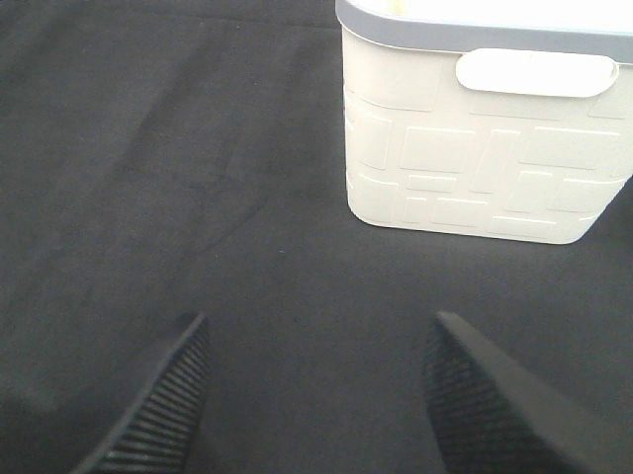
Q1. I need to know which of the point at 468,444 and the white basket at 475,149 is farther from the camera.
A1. I'd go with the white basket at 475,149.

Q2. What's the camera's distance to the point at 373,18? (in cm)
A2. About 28.8 centimeters.

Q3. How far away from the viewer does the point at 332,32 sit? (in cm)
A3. Roughly 66.4 centimeters.

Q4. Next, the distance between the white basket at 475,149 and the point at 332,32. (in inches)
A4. About 14.9 inches, straight-line.

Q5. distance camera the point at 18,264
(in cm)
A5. It's roughly 42.8 centimeters from the lens.

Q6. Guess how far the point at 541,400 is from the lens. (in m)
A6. That's 0.077 meters.

